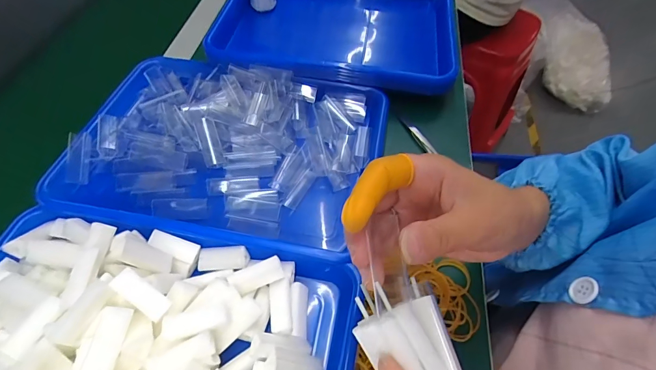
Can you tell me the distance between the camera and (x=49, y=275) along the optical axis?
307mm

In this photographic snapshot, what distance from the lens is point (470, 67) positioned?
1.109m

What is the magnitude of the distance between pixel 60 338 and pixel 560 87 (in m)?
1.838

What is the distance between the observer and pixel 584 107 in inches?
61.48

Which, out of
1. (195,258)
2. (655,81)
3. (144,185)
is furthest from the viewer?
(655,81)

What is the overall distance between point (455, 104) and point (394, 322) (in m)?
0.367

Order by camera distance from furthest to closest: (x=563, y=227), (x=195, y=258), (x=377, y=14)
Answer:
1. (x=377, y=14)
2. (x=195, y=258)
3. (x=563, y=227)

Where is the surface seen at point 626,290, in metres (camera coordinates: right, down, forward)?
(0.191, 0.068, 0.232)

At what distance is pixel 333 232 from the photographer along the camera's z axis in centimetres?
36.3

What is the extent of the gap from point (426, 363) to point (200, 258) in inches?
9.01

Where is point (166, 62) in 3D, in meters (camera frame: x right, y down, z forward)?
(-0.218, -0.166, 0.491)

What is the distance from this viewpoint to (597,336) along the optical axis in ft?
0.769

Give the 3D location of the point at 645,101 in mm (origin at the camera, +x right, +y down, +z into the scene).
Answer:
(1350, -356, 1545)

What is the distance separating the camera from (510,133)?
5.011 ft

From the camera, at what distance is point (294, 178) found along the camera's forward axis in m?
0.399

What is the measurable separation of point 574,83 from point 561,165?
1546 mm

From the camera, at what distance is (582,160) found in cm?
35.3

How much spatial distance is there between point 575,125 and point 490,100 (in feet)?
2.228

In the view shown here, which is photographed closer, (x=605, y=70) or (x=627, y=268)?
(x=627, y=268)

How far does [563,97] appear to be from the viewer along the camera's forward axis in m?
1.561

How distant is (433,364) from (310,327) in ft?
0.500

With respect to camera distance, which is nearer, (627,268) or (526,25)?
(627,268)

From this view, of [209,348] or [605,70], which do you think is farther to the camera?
[605,70]
